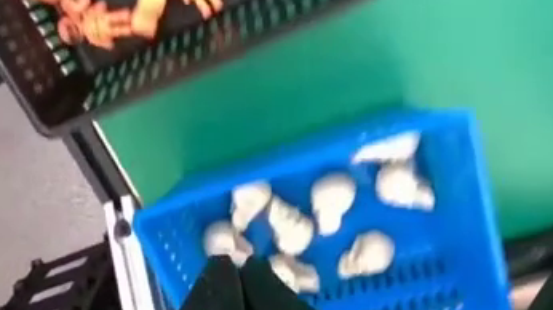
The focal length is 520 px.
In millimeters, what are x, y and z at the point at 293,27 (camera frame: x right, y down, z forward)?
(5, -49, 207)

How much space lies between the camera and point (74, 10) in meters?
0.234

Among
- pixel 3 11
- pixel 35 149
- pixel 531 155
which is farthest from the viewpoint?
pixel 35 149

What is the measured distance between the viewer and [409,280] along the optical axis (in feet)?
0.944

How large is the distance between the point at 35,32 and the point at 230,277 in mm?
185

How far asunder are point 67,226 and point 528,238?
2.888 feet

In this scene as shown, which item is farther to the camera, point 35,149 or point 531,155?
point 35,149

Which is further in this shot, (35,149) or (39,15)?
(35,149)

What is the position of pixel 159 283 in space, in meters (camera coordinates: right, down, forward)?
(-0.063, 0.068, 0.265)

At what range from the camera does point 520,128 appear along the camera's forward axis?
0.909 ft

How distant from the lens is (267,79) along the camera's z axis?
0.863ft

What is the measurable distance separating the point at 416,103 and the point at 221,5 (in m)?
0.107

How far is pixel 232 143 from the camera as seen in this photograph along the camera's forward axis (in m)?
0.276

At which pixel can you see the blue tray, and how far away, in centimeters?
(385, 262), 28.9 centimeters

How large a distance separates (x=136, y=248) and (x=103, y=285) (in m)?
0.153

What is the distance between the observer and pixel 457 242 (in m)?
0.275

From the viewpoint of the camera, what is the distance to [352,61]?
0.261 metres

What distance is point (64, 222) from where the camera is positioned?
97.7cm
